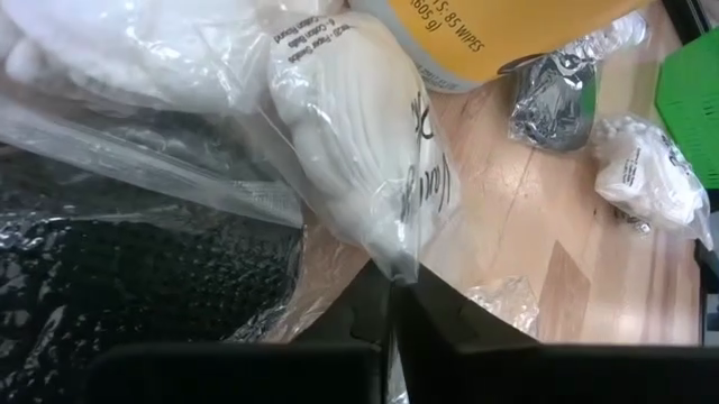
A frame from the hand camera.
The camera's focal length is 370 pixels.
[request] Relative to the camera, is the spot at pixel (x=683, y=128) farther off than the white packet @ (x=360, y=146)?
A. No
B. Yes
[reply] B. Yes
